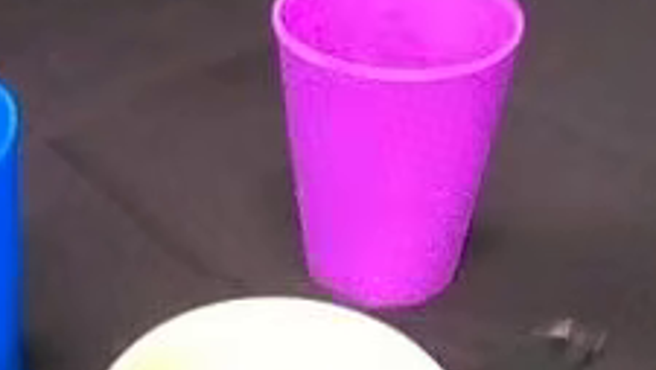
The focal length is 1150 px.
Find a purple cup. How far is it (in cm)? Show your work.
Pixel: (395, 129)
Endpoints: (282, 102), (488, 158)
Size in pixels = sqrt((488 - 282)**2 + (158 - 102)**2) = 213 px
Real size ~ 5.5 cm
Depth = focal length * real size / size in pixels = 1150 * 5.5 / 213 = 29.7 cm
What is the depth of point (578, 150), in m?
0.386
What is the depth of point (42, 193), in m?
0.375
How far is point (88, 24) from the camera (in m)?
0.473
